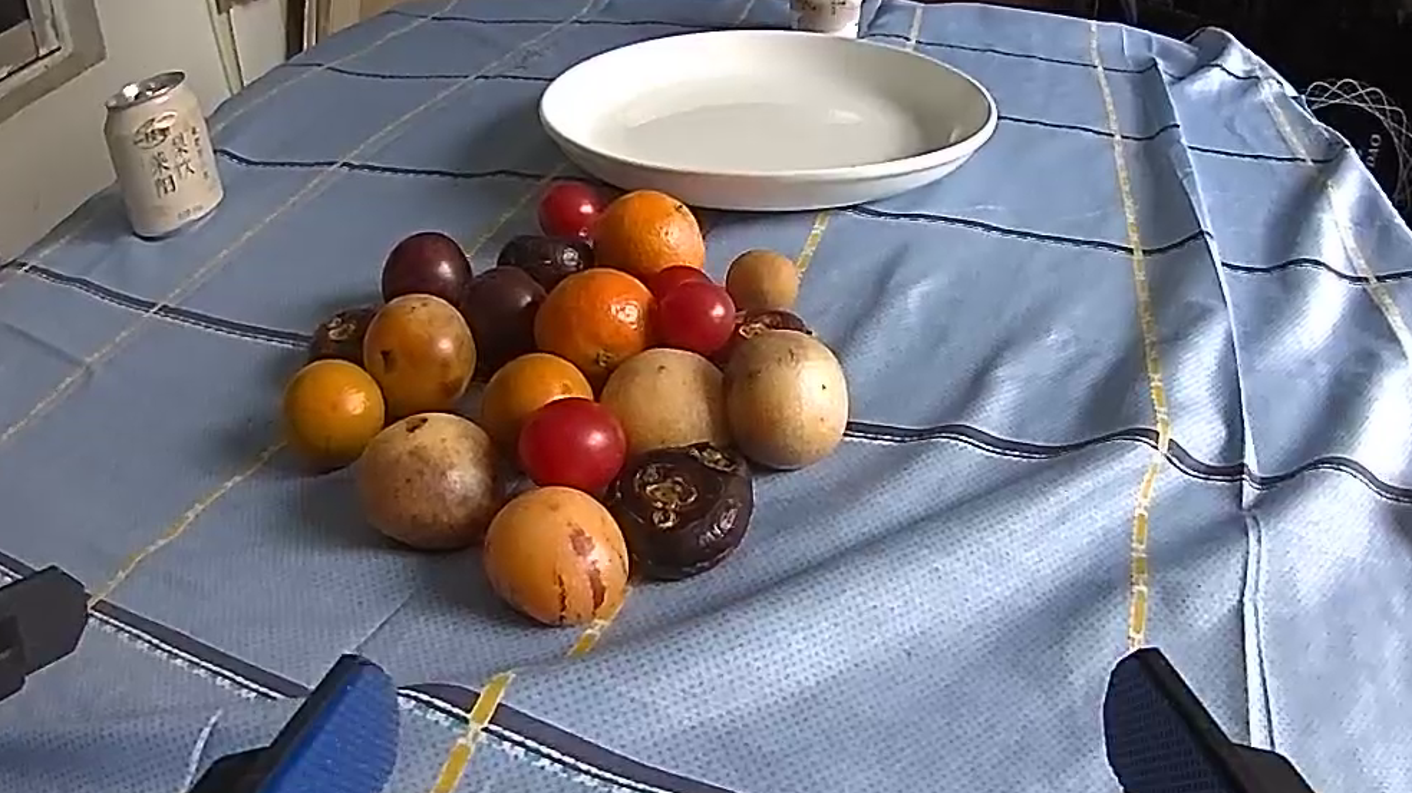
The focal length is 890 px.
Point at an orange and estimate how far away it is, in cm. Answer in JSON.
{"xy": [593, 319], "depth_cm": 30.3}
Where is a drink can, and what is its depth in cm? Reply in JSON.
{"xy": [155, 131], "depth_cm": 41.1}
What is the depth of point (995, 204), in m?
0.451
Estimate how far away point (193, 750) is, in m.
0.182
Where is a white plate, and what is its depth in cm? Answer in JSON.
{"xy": [713, 118], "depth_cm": 53.5}
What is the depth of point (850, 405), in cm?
32.4
